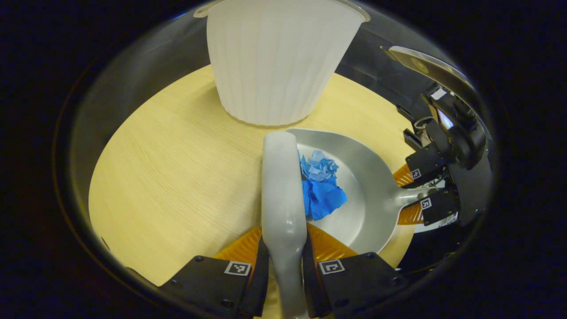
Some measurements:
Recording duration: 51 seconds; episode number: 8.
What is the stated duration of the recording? 51 seconds
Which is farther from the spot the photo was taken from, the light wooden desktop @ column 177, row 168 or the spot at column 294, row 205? the light wooden desktop @ column 177, row 168
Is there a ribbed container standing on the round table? Yes, there is.
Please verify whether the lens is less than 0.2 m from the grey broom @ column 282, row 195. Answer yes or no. yes
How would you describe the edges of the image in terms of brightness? Very dark, with heavy vignetting.
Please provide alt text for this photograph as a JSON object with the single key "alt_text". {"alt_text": "Wide-angle view of robotic grippers holding a pale-handled tool and a grey dustpan with crumpled blue scraps, near a white bin on a light wooden table."}
